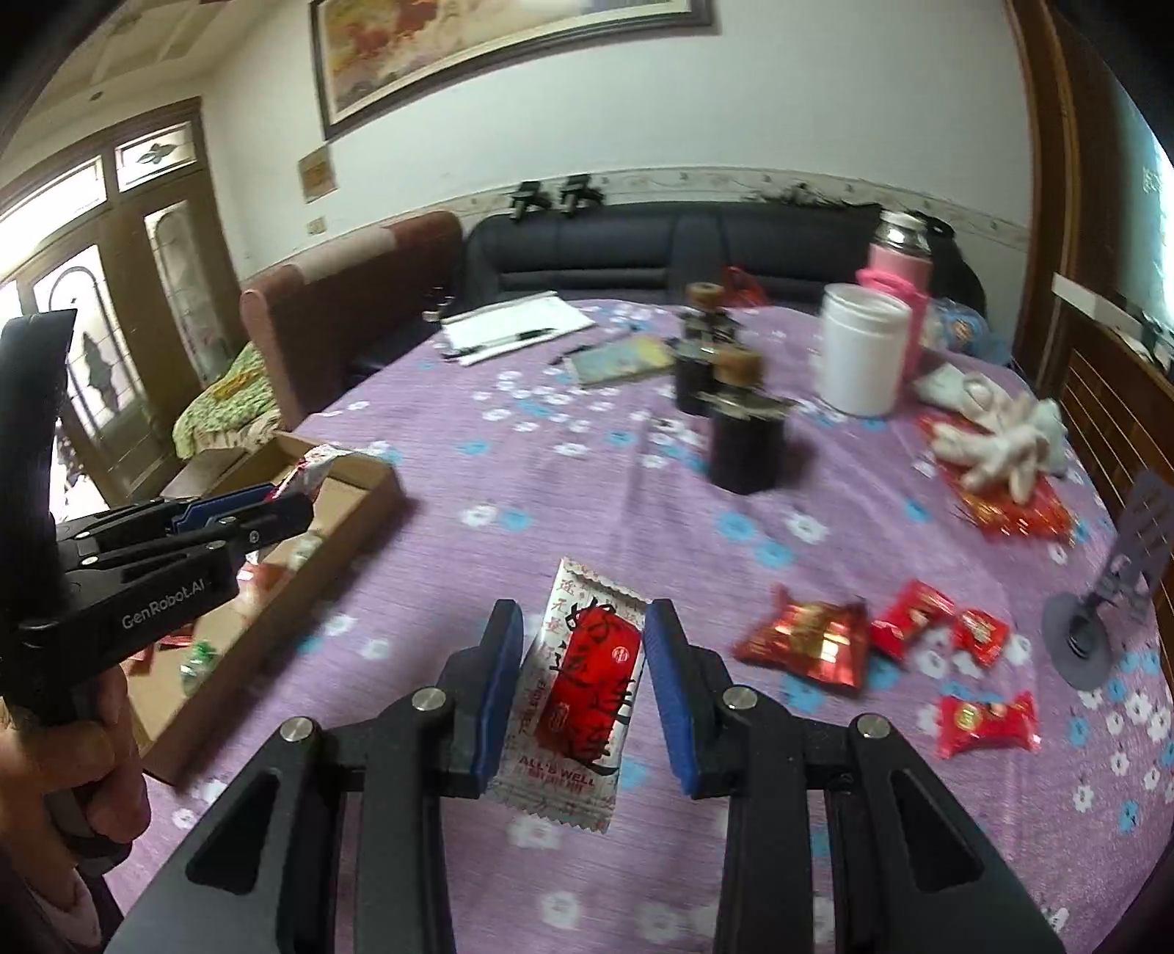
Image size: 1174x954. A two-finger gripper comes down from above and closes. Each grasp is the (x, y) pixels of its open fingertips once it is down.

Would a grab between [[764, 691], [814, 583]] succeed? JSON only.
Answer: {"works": true}

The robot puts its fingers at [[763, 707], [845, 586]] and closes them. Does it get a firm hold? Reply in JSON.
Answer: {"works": true}

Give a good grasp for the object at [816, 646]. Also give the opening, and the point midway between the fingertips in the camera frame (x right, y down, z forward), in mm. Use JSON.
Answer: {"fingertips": [[781, 691], [836, 602]], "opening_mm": 65, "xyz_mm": [116, 76, 200]}

